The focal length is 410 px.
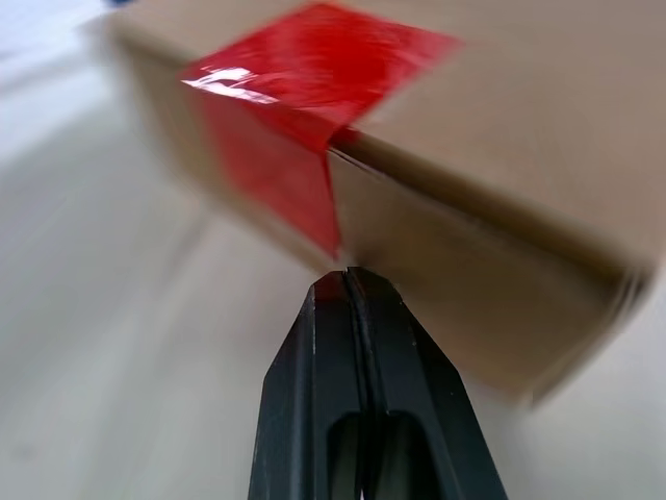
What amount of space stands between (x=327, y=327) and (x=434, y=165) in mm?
32

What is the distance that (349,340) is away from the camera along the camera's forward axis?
0.215ft

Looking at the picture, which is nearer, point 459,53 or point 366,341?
point 366,341

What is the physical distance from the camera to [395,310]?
0.070 meters

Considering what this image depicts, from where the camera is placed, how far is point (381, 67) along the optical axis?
8.5 centimetres

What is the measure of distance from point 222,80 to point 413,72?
1.57 inches

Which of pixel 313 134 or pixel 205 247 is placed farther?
pixel 205 247

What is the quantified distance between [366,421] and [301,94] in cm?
5.9

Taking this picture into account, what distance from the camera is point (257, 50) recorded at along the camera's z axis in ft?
0.301

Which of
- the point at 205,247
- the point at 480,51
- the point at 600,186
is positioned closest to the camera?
the point at 600,186

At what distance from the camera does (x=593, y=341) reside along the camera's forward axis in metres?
0.067

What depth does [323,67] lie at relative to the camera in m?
0.086

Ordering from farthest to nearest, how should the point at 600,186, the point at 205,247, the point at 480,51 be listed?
1. the point at 205,247
2. the point at 480,51
3. the point at 600,186

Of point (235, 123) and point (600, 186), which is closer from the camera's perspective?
point (600, 186)

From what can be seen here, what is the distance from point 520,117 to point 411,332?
0.045 meters

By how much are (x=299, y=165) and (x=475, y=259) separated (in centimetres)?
3.9

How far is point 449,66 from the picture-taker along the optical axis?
86mm

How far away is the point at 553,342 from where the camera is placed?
7.2 cm

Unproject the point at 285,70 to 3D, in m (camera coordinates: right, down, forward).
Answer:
(-0.008, -0.037, 0.085)

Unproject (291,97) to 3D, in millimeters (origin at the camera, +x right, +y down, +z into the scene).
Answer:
(-6, -29, 79)

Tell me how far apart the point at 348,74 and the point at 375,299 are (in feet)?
0.152

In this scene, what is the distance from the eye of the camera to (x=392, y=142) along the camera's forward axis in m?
0.069

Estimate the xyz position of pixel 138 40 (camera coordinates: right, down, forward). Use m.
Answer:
(-0.048, -0.054, 0.105)
